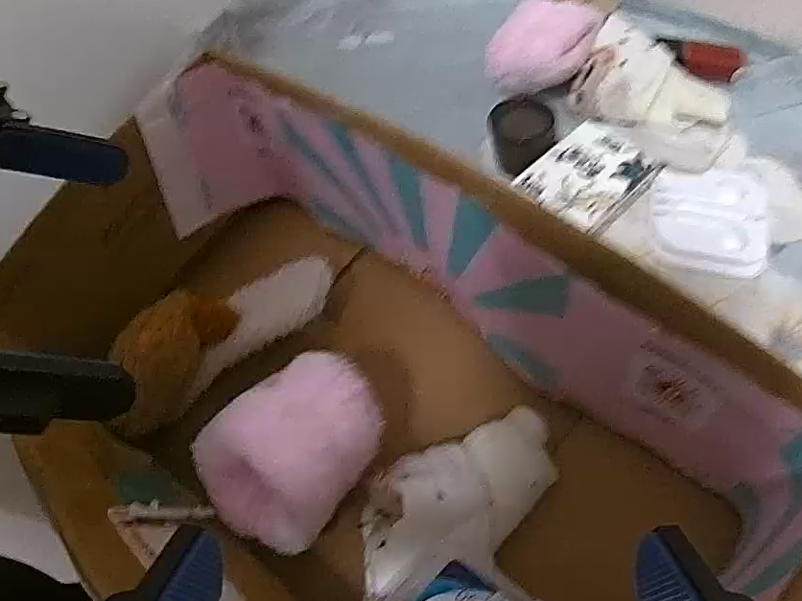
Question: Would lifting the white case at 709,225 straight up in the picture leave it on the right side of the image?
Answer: yes

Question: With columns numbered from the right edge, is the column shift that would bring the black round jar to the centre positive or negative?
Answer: positive

